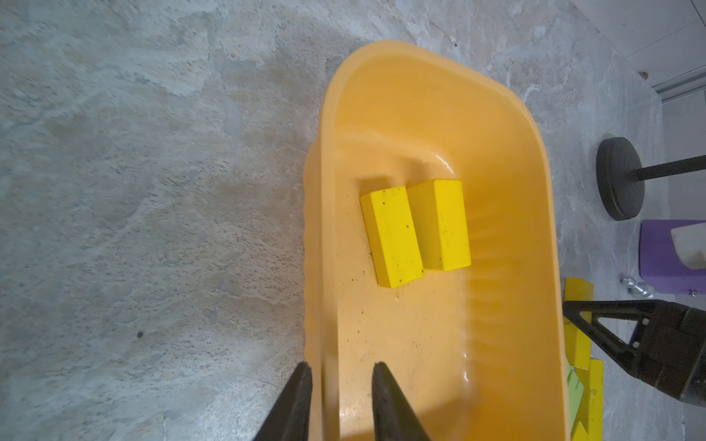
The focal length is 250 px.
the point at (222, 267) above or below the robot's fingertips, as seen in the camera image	above
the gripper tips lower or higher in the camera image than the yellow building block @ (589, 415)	higher
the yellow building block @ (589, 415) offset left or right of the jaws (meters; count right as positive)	0.246
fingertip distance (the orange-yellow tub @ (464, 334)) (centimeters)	14.8
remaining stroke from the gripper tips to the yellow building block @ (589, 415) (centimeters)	7.8
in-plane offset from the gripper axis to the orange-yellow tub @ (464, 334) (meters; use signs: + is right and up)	[0.099, -0.074]
